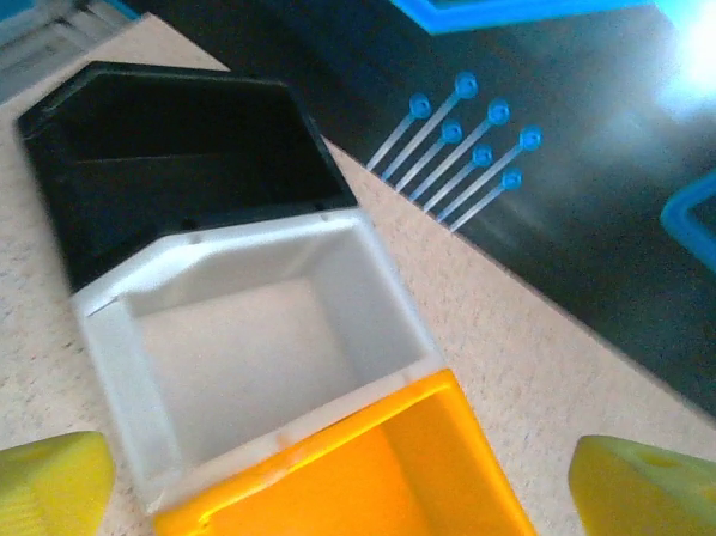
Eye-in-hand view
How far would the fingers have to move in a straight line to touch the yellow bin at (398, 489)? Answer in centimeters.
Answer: I'd put it at 25.5 cm.
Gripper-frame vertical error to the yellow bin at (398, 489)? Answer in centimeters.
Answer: Move 19.8 cm down.
